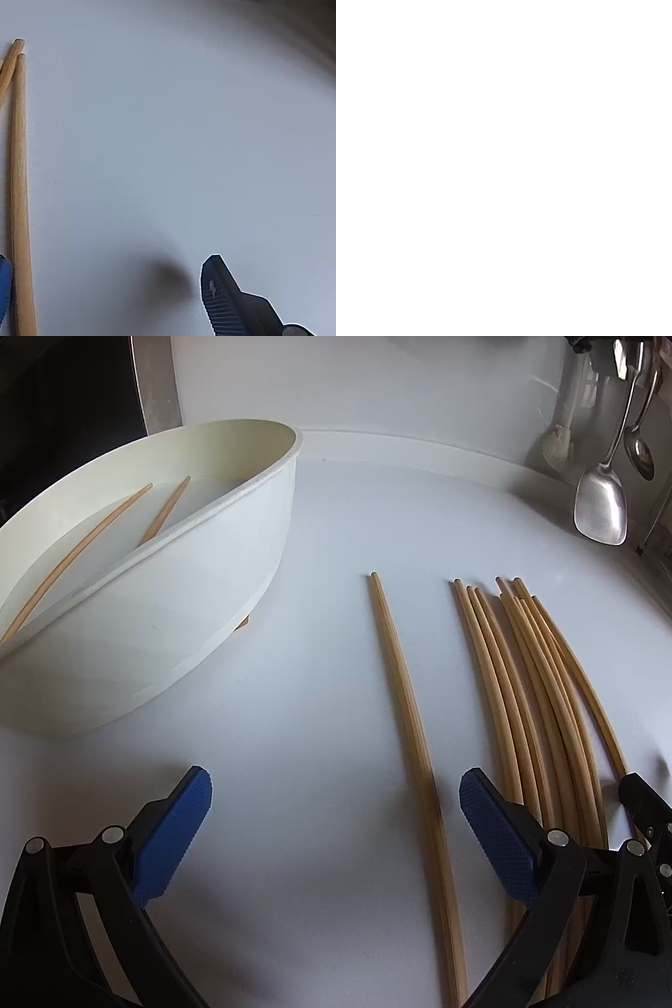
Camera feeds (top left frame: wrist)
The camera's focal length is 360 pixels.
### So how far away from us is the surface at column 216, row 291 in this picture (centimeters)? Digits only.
10.4

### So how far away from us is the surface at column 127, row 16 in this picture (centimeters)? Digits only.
24.8

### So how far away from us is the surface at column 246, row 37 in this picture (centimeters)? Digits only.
25.9

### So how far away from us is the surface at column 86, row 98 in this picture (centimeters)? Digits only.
18.2

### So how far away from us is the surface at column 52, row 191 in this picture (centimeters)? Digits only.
14.2

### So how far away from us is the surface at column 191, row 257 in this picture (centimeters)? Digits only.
13.6

